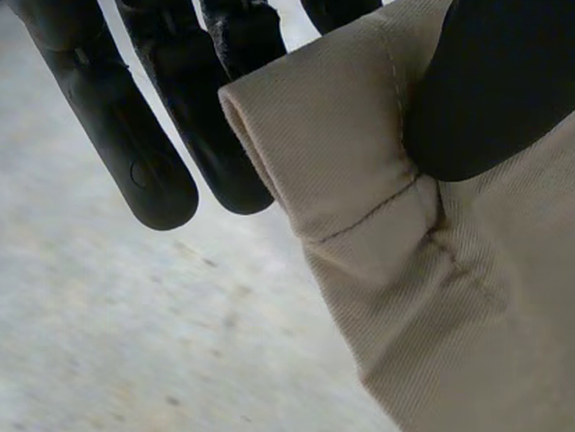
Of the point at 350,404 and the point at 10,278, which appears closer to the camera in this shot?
the point at 350,404

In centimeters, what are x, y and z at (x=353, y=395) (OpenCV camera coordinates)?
(6.6, 18.0, 54.4)

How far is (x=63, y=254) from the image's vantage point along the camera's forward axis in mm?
780

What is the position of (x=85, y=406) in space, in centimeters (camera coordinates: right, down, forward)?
(-23.0, 21.8, 62.7)

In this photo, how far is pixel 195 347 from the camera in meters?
0.630

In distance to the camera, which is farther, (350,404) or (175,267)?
(175,267)

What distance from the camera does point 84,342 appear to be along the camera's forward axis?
26.79 inches

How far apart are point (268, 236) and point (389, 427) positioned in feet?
0.917

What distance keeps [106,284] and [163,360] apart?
152 millimetres

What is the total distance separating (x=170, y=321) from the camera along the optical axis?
65.9 cm

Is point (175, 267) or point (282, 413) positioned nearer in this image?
point (282, 413)

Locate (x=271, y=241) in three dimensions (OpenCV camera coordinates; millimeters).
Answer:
(-20, 32, 691)

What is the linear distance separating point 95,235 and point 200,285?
0.201m

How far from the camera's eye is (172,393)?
60.4 cm

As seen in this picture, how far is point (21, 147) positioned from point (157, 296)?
1.504 ft

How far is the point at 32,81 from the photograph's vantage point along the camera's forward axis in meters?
1.068

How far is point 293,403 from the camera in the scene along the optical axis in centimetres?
56.0

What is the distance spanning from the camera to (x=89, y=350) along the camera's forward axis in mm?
671

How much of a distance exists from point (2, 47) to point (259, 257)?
2.786 feet

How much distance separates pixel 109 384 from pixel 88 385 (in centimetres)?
2.8

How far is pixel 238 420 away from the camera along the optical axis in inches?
22.23
